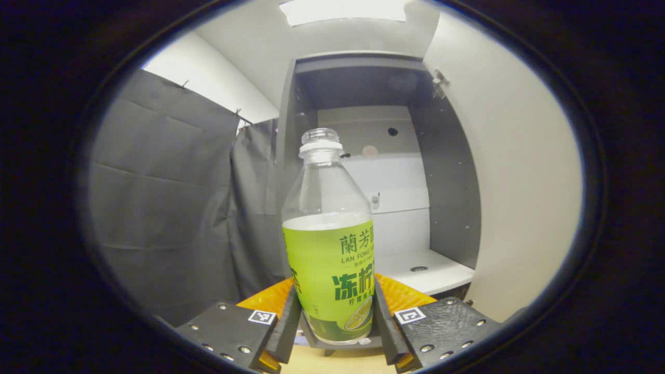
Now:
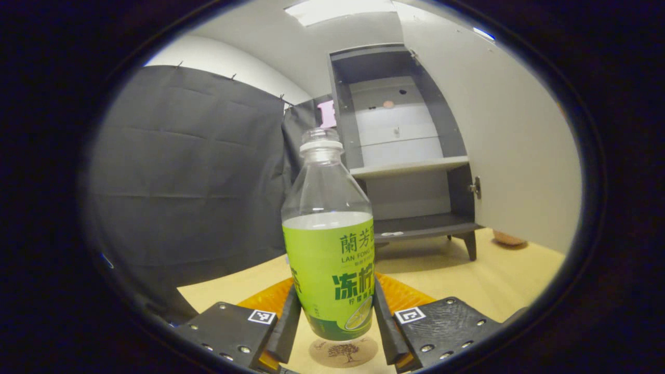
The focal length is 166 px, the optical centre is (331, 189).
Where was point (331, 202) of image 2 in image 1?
moved
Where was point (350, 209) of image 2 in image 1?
moved
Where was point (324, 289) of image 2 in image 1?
moved
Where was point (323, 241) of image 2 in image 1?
moved
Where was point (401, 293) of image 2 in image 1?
on the gripper
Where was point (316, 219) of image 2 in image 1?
moved
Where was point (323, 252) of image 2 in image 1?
moved
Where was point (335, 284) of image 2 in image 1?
moved
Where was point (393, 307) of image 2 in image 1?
on the gripper
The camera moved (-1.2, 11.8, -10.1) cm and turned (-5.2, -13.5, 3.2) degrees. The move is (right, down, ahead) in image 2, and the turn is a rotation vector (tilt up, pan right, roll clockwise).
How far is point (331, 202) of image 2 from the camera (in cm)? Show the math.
In image 1: it moved, so can't triangulate
Estimated depth ≈ 9.2 cm
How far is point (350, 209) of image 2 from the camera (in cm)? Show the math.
In image 1: it moved, so can't triangulate
Estimated depth ≈ 9.2 cm
